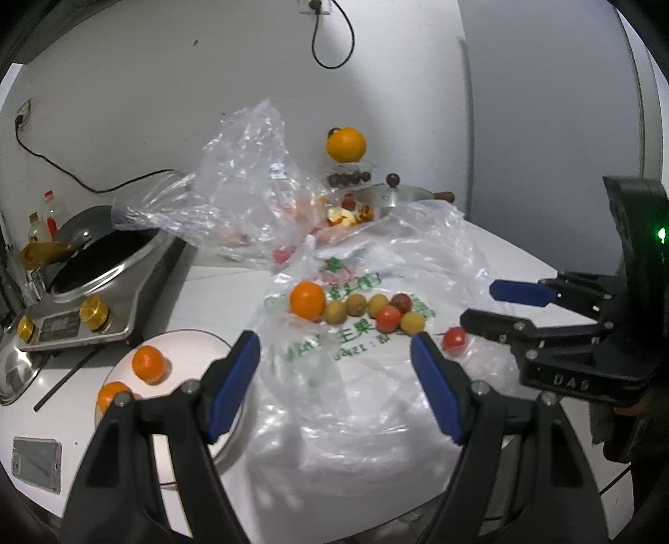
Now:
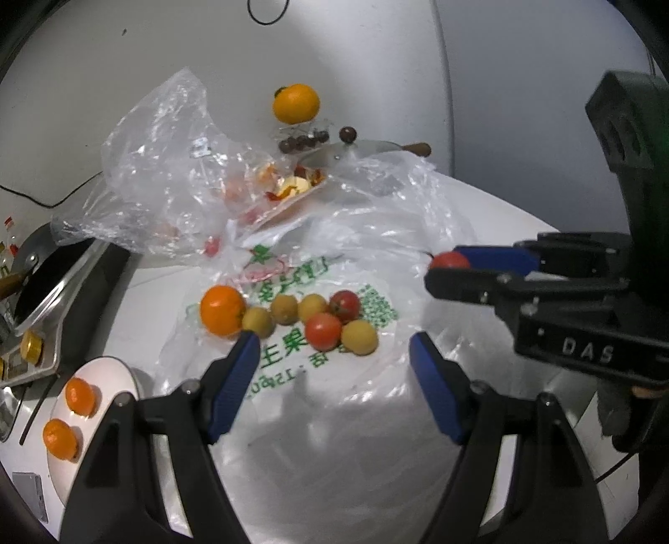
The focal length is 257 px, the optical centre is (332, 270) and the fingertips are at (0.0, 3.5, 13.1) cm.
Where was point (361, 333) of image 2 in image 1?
[415, 321]
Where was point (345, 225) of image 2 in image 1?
[397, 250]
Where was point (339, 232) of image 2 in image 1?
[392, 255]
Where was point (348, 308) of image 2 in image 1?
[406, 304]
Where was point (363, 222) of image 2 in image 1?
[411, 249]
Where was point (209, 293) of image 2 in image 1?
[299, 287]
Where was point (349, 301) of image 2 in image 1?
[406, 300]
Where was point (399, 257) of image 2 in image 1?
[435, 277]
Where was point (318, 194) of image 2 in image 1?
[381, 226]
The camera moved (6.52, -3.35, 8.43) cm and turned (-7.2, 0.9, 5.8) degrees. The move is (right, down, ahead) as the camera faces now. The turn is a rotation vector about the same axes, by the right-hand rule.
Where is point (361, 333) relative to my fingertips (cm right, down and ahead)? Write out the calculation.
In image 1: (415, 321)
Lens distortion: small
With the camera's turn undone = (415, 321) rotated by (7.2, -0.9, -5.8) degrees = (412, 280)
Disparity in y = 280 − 333 = -53 px
Pixels from centre = 280 − 270 = 10 px
Depth = (focal length × move down − pixels from centre × move ahead) / disparity = (257 × (-3.35) − 10 × 8.43) / (-53) = (-860.95 − 84.3) / (-53) = -945.25 / (-53) = 17.8 cm
Right of the camera ≈ 2.1 cm
Down from the camera ≈ 4.5 cm
From the fingertips = (right, down, depth) − fingertips = (2.1, 4.5, 17.8) − (0.0, 3.5, 13.1) = (2.1, 1.0, 4.7) cm
If I closed now, would that point be between the fingertips? no
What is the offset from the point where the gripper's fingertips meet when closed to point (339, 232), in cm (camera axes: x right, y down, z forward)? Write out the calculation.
In image 1: (392, 255)
Lens distortion: small
With the camera's turn undone = (392, 255) rotated by (7.2, -0.9, -5.8) degrees = (385, 216)
Disparity in x = 385 − 339 = 46 px
Pixels from centre = 385 − 332 = 53 px
Depth = (focal length × move right − pixels from centre × move ahead) / disparity = (257 × 6.52 − 53 × 8.43) / 46 = (1675.64 − 446.79) / 46 = 1228.85 / 46 = 26.7 cm
Right of the camera = (x − centre x) × depth / focal length = (339 − 332) × 26.7 / 257 = 0.7 cm
Down from the camera = (y − centre y) × depth / focal length = (232 − 270) × 26.7 / 257 = -3.9 cm
From the fingertips = (right, down, depth) − fingertips = (0.7, -3.9, 26.7) − (0.0, 3.5, 13.1) = (0.7, -7.4, 13.6) cm
If I closed now, would that point be between the fingertips? no
